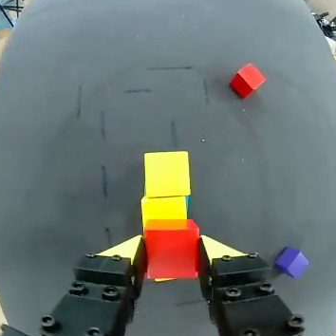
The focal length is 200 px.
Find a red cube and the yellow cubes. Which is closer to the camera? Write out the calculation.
Red cube: pixel (171, 249), depth ≈ 10.4 cm
Yellow cubes: pixel (168, 174), depth ≈ 13.6 cm
Depths: 10.4 < 13.6
Answer: red cube
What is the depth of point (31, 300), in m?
0.182
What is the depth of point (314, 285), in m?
0.222
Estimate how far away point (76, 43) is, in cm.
23.7
